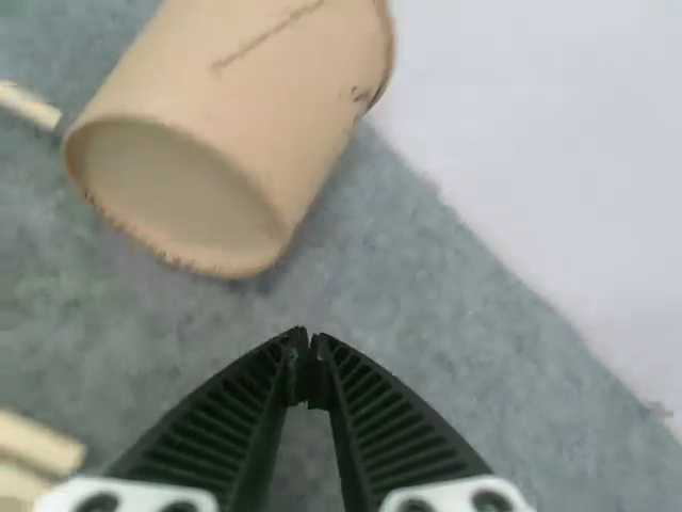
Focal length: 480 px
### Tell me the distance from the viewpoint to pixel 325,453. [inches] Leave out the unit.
5.5

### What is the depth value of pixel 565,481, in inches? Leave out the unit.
8.1

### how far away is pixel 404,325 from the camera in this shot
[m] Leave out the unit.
0.188

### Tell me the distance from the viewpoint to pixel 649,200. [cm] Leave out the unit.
22.2

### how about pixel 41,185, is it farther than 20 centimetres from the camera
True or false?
false

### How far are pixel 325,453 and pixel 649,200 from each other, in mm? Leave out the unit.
186

